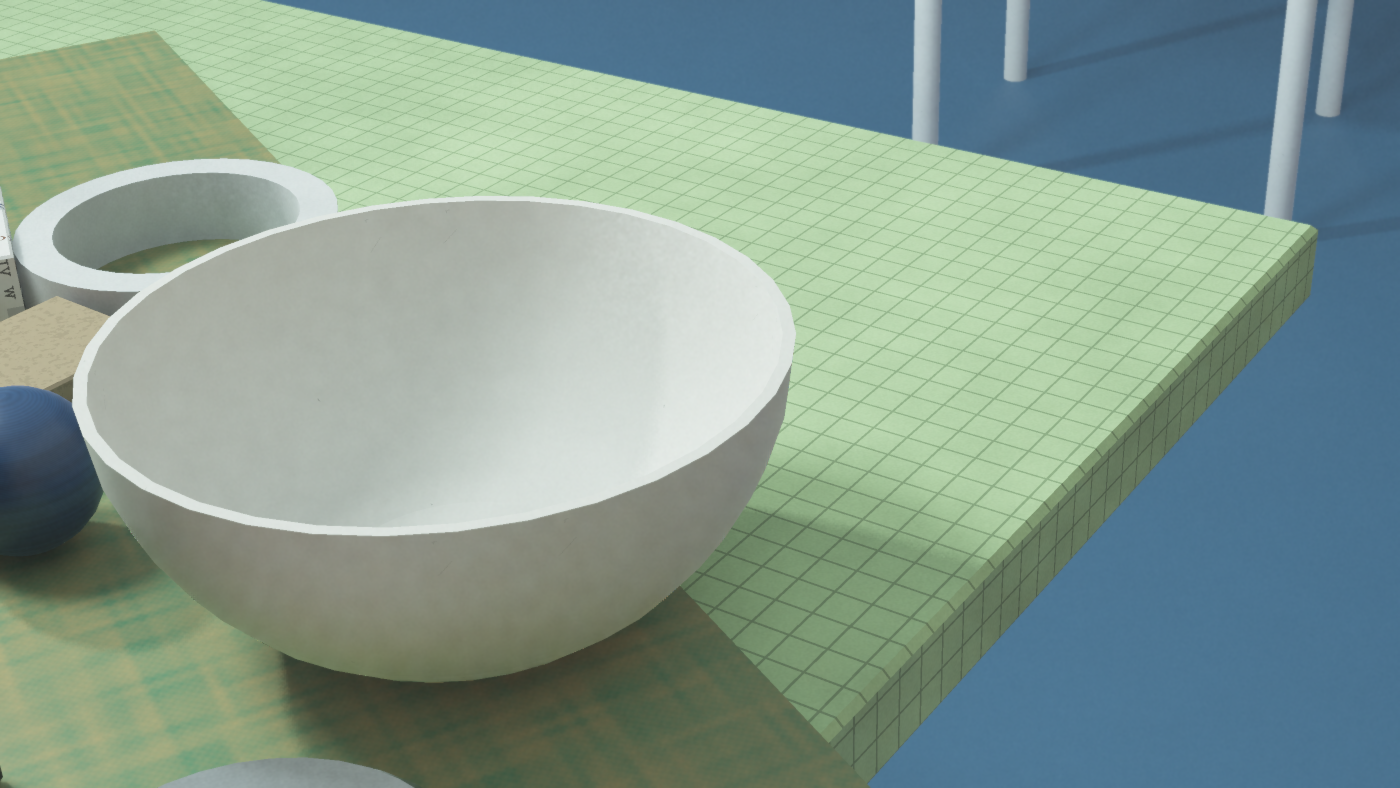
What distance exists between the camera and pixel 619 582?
0.427 m

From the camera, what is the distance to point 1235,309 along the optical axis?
62.6 cm

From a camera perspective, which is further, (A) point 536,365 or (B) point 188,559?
(A) point 536,365

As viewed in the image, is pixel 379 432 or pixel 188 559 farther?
pixel 379 432

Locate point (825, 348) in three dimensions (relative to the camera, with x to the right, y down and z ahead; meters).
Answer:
(0.037, -0.013, 0.611)

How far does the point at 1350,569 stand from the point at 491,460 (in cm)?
122.1

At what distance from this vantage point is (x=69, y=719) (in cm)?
46.3

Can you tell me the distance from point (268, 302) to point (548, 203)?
0.076 meters

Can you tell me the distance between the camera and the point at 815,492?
1.774 feet

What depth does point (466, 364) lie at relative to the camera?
1.795 feet

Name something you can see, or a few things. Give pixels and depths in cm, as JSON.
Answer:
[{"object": "bowl", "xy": [440, 425], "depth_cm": 54.3}]

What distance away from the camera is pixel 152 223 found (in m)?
0.680

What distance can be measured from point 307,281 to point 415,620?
14.7 centimetres

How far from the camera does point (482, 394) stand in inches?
21.49

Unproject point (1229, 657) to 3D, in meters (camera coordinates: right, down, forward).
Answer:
(0.391, 0.195, 1.522)

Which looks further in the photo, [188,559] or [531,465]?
[531,465]

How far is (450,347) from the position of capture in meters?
0.547

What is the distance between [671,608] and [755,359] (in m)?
0.063
